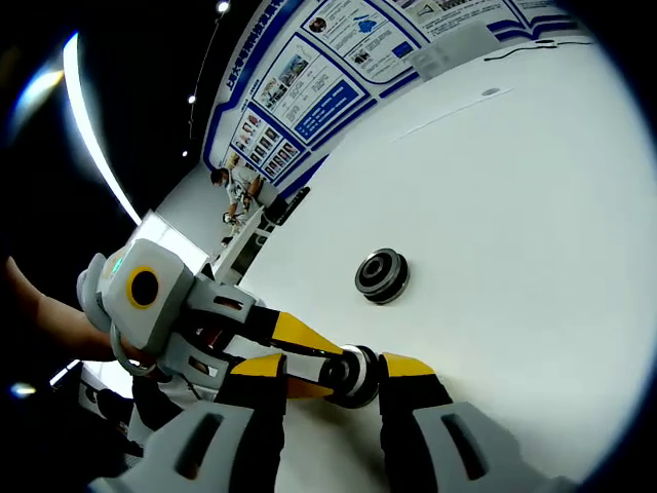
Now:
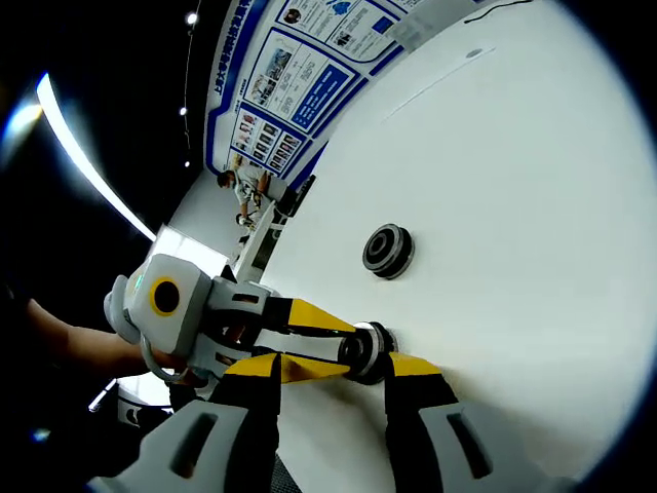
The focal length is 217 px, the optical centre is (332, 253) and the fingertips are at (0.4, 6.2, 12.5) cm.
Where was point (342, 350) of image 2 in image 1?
[325, 371]
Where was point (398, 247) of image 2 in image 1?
[395, 273]
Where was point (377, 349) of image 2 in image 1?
[364, 374]
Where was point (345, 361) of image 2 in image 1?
[328, 383]
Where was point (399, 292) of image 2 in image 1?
[392, 316]
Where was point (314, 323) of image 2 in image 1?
[300, 340]
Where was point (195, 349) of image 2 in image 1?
[167, 349]
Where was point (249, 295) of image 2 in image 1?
[233, 300]
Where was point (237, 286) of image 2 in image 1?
[220, 287]
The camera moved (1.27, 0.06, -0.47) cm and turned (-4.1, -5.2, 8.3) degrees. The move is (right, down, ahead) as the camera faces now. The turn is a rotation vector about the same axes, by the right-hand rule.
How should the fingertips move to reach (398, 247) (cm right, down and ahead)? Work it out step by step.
In image 1: (395, 273)
Lens distortion: small
Corrected for the turn = (395, 273) rotated by (4.1, 5.2, -8.3) degrees = (418, 247)
Shift in x = 418 − 398 = 20 px
Pixels from centre = 418 − 332 = 86 px
Depth = (focal length × move right − pixels from centre × move ahead) ÷ shift = (217 × 1.27 − 86 × (-0.47)) ÷ 20 = (275.59 − (-40.42)) ÷ 20 = 316.01 ÷ 20 = 15.8 cm
Right of the camera ≈ 5.0 cm
Down from the camera ≈ -0.5 cm
From the fingertips = (right, down, depth) − fingertips = (5.0, -0.5, 15.8) − (0.4, 6.2, 12.5) = (4.6, -6.7, 3.3) cm
Would closing now pinch that exact spot? no
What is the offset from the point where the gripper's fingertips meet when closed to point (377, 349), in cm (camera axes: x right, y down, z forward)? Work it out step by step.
In image 1: (364, 374)
Lens distortion: too large to triangulate
Estimated depth ≈ 12.0 cm
Right of the camera ≈ 2.7 cm
Down from the camera ≈ 5.8 cm
From the fingertips = (right, down, depth) − fingertips = (2.7, 5.8, 12.0) − (0.4, 6.2, 12.5) = (2.3, -0.4, -0.5) cm
Would closing now pinch that exact spot? maybe
